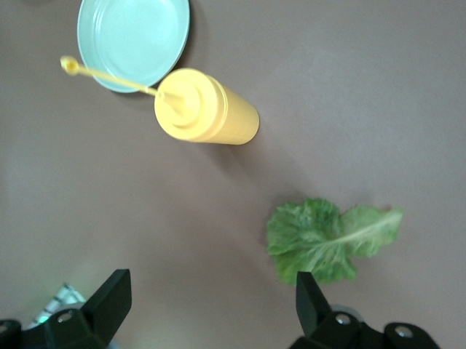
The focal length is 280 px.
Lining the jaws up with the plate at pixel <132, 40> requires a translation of 147 mm left and 239 mm up.
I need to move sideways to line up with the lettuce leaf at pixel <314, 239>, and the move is 116 mm right.
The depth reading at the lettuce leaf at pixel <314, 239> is 362 mm.
